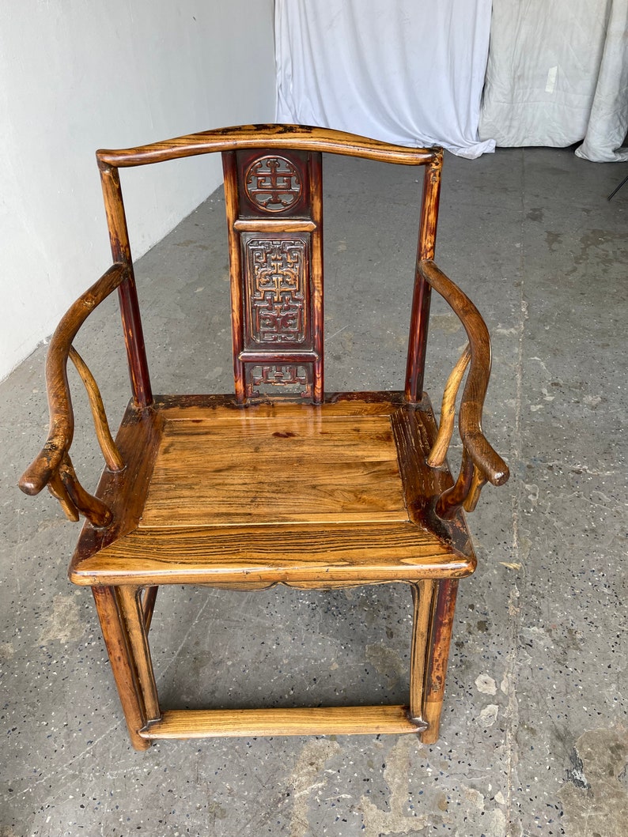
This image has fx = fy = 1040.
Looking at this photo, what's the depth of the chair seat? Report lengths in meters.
1.69 m
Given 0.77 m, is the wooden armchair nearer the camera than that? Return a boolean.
false
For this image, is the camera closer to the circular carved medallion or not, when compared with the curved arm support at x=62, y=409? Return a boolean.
false
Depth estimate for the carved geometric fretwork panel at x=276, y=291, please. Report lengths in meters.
1.84 m
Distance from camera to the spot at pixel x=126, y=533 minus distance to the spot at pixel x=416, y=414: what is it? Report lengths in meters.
-0.27 m
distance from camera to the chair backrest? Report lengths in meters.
1.81 m
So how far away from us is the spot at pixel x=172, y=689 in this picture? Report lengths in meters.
1.95 m
